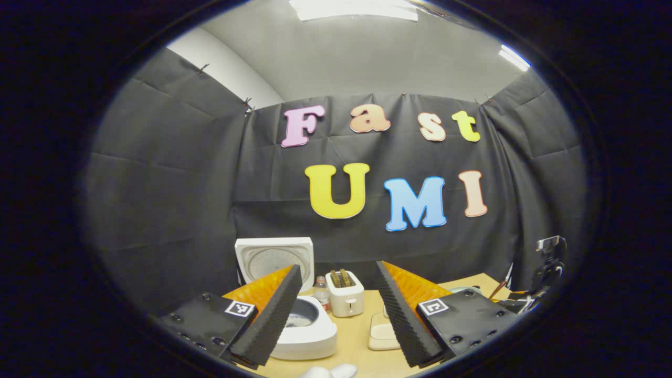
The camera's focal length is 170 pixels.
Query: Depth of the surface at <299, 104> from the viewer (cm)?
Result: Roughly 110.8 cm from the viewpoint.
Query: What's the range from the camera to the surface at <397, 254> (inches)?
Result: Around 33.0 in.
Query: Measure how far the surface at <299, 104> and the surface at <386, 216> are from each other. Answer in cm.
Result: Best guess: 109.4 cm.
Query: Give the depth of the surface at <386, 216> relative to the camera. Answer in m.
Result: Maybe 0.881 m.
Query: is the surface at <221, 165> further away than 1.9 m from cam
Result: no
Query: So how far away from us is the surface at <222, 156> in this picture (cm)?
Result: Its depth is about 92.4 cm.
